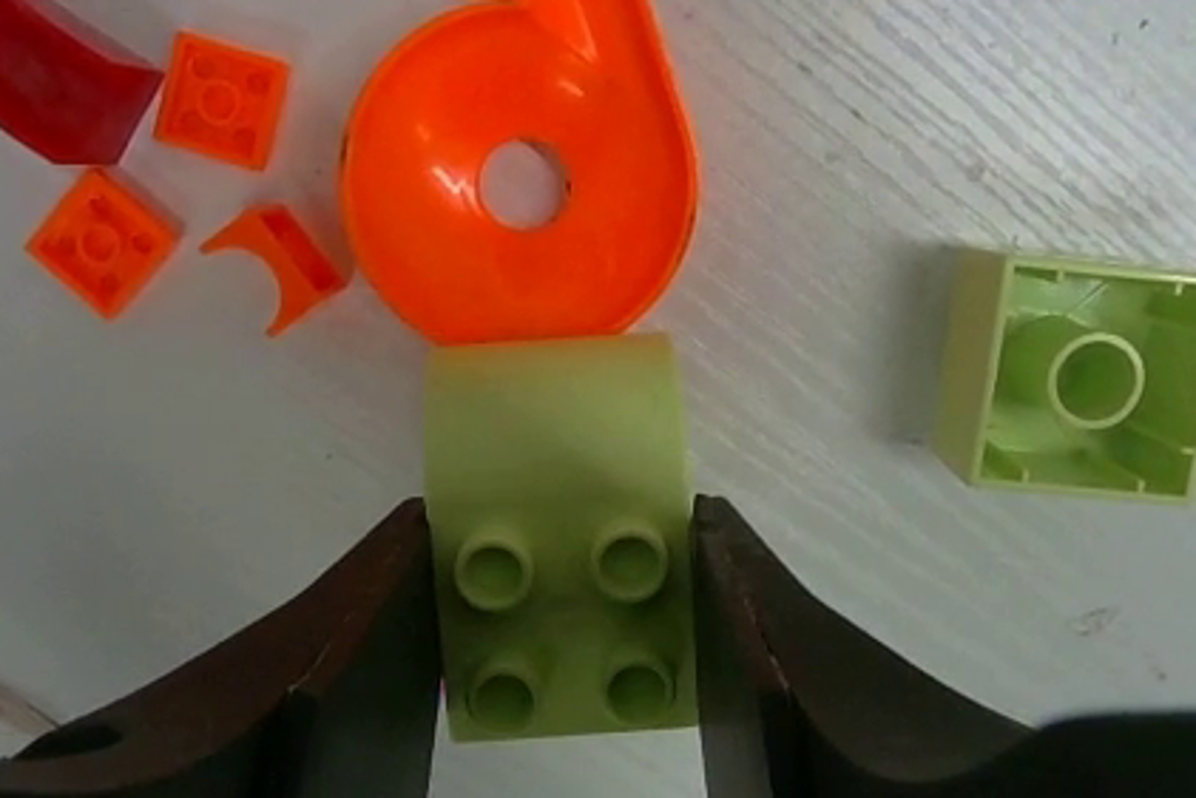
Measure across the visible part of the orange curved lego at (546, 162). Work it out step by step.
Physical size ≈ 4.7 cm
Opposite edges: (346, 225), (685, 119)
Apparent size = √((685 - 346)² + (225 - 119)²) = 355 px
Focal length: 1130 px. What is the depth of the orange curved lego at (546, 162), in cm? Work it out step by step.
Distance = focal length × physical size / apparent size = 1130 × 4.7 / 355 = 15.0 cm
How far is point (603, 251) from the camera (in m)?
0.155
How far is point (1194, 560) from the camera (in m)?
0.178
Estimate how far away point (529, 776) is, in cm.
18.4
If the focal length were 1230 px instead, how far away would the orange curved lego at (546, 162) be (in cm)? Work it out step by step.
Distance = focal length × physical size / apparent size = 1230 × 4.7 / 355 = 16.3 cm
